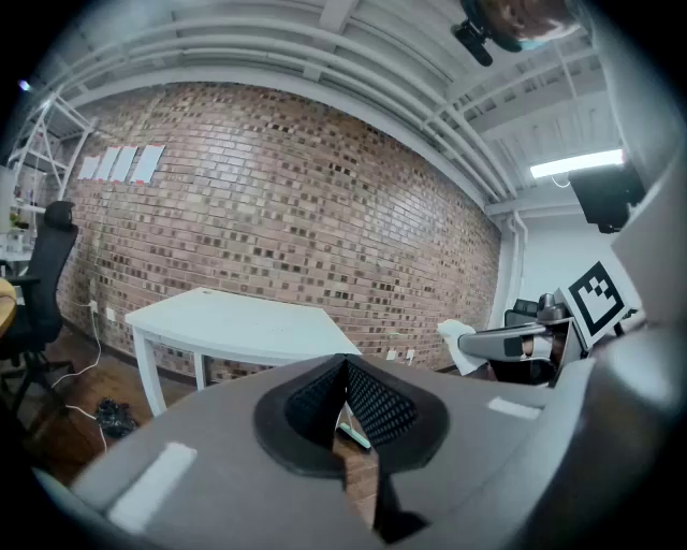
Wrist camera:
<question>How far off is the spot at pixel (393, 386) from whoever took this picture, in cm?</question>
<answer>6.4 centimetres</answer>
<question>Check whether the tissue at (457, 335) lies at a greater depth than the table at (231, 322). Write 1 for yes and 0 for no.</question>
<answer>0</answer>
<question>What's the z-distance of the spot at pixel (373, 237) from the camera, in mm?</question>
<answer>1213 millimetres</answer>
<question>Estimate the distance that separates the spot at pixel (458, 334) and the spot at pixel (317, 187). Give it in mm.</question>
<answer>1142 millimetres</answer>
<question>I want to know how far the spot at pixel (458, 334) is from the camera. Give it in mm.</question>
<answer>171 millimetres</answer>
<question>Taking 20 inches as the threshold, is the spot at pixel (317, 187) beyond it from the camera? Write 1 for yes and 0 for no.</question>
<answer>1</answer>
